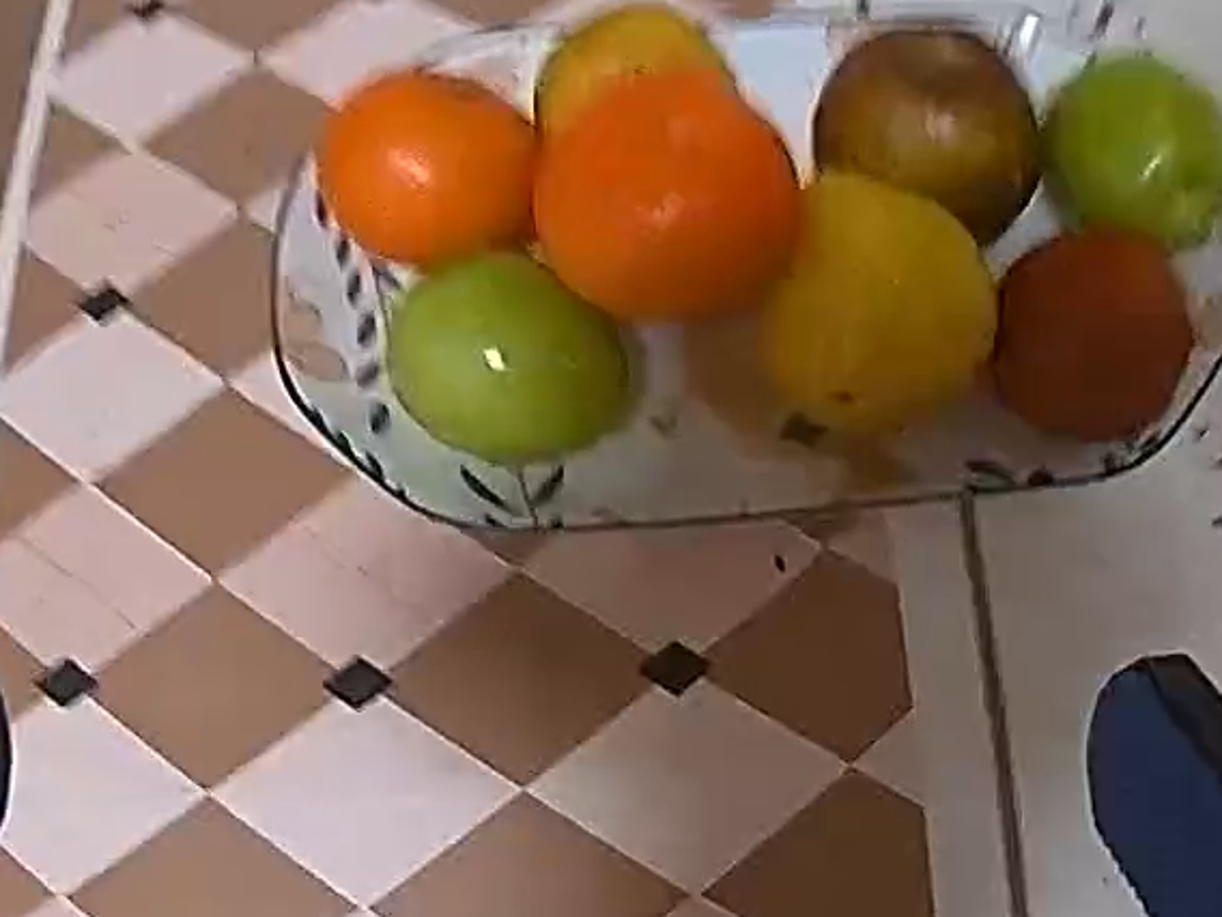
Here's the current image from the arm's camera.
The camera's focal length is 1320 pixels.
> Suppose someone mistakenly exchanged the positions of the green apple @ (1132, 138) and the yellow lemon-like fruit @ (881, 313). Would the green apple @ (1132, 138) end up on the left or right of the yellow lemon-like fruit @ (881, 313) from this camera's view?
left
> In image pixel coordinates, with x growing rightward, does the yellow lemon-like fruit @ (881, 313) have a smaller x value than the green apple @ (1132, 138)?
yes
